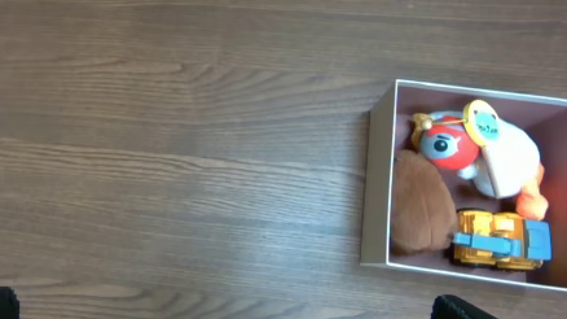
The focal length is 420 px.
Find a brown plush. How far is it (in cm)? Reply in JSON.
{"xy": [425, 219], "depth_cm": 41.2}
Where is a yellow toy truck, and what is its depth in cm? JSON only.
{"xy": [500, 239], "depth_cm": 40.3}
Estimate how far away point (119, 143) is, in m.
0.526
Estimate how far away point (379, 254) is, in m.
0.419
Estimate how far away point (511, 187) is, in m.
0.434
